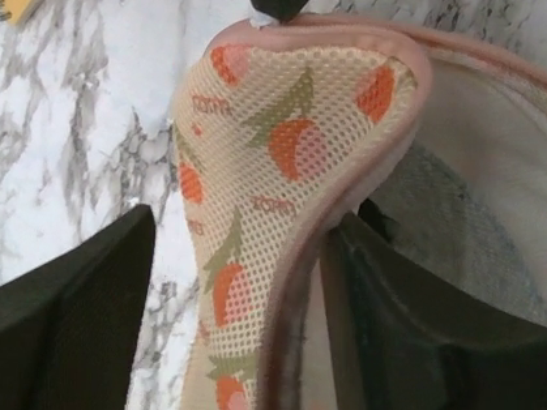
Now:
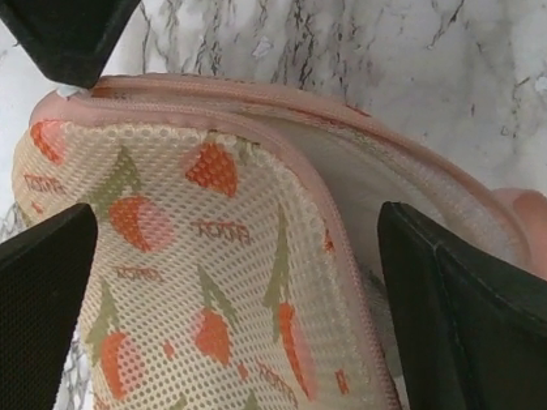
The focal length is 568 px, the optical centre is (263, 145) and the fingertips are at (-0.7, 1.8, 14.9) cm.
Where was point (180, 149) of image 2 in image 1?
[361, 71]
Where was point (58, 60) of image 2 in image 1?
out of view
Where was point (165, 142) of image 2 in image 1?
[349, 63]
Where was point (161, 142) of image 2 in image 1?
[345, 63]
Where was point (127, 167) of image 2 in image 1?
[304, 89]
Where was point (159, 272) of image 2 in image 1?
[296, 206]
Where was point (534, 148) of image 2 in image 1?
out of view
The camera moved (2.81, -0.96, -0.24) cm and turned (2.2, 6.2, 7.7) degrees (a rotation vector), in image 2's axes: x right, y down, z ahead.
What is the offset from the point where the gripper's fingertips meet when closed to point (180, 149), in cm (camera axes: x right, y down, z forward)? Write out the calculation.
Same point in image 1: (361, 71)
Lens distortion: small
Corrected for the turn = (361, 71) rotated by (-2.2, -6.2, -7.7) degrees = (289, 86)
Disparity in x = 289 - 180 = 109 px
Pixels from centre = 289 - 263 = 26 px
Depth = (focal length * move right - pixels from centre * move ahead) / disparity = (568 * 2.81 - 26 * (-0.24)) / 109 = (1596.08 - (-6.24)) / 109 = 1602.32 / 109 = 14.7 cm
Right of the camera = (x - centre x) * depth / focal length = (180 - 263) * 14.7 / 568 = -2.1 cm
Down from the camera = (y - centre y) * depth / focal length = (149 - 145) * 14.7 / 568 = 0.1 cm
Offset = (right, down, depth) - fingertips = (-2.1, 0.1, 14.7) - (-0.7, 1.8, 14.9) = (-1.4, -1.7, -0.2) cm
Would closing now pinch that exact spot? maybe
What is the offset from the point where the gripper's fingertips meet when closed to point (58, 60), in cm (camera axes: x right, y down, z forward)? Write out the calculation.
Same point in image 1: out of view, so can't triangulate
Depth: about 13.4 cm
Right of the camera = (x - centre x) * depth / focal length = (58 - 263) * 13.4 / 568 = -4.8 cm
Down from the camera = (y - centre y) * depth / focal length = (60 - 145) * 13.4 / 568 = -2.0 cm
Offset = (right, down, depth) - fingertips = (-4.8, -2.0, 13.4) - (-0.7, 1.8, 14.9) = (-4.1, -3.8, -1.5) cm
Would closing now pinch that exact spot? no
